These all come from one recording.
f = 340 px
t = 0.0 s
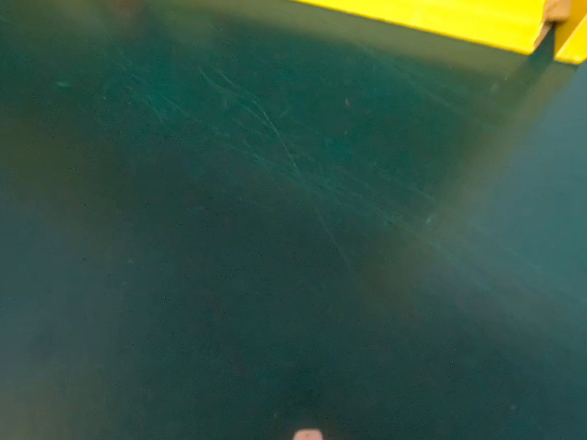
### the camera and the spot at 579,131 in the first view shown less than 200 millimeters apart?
yes

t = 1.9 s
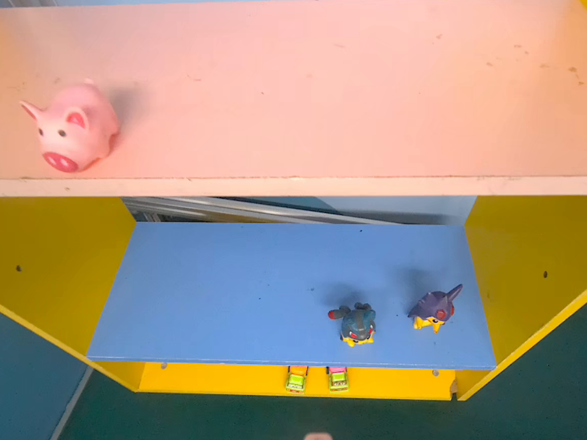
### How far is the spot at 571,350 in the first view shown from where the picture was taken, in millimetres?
97 millimeters

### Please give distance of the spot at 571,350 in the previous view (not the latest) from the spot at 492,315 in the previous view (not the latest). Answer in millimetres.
26 millimeters

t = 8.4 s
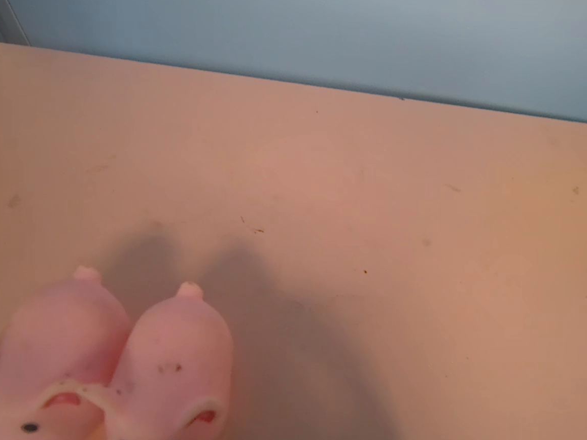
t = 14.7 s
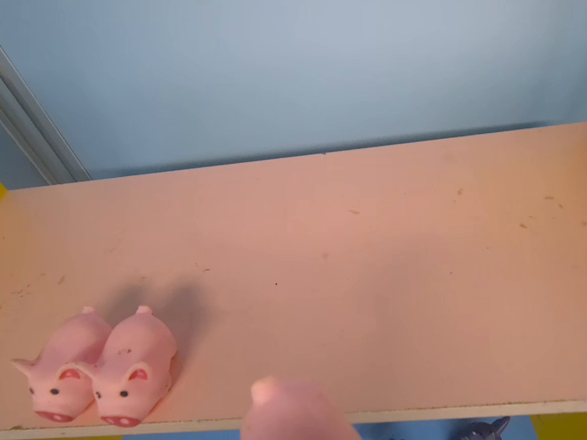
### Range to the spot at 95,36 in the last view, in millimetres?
376 millimeters

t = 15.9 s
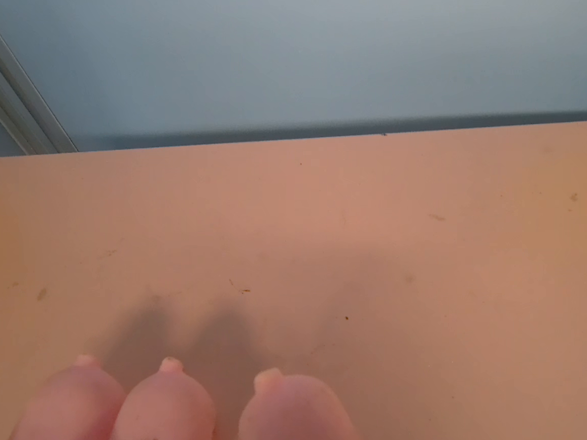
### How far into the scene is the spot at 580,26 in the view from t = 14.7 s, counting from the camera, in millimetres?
285 millimeters

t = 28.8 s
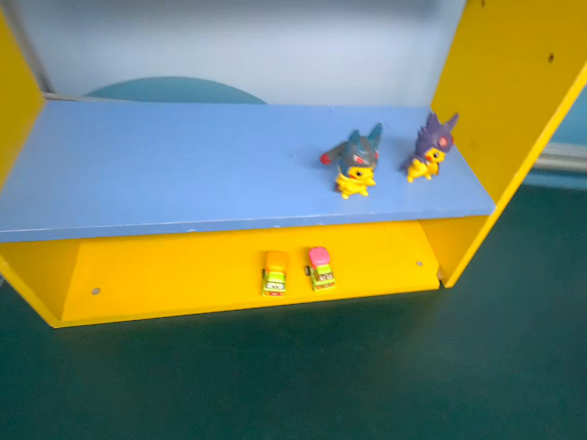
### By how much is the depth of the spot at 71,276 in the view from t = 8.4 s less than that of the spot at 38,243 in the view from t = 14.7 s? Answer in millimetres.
129 millimeters

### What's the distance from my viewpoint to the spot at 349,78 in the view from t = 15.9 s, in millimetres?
316 millimeters

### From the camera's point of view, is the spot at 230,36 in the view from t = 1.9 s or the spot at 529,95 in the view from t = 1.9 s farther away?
the spot at 230,36 in the view from t = 1.9 s

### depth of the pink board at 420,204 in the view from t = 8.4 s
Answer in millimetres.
166 millimeters

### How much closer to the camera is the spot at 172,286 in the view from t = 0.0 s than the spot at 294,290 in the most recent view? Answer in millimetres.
314 millimeters

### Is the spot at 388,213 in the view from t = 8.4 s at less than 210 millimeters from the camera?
yes

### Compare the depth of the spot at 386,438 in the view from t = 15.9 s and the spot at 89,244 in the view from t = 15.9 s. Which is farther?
the spot at 89,244 in the view from t = 15.9 s

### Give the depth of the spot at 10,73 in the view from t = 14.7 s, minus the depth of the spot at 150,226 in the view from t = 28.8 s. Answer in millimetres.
104 millimeters

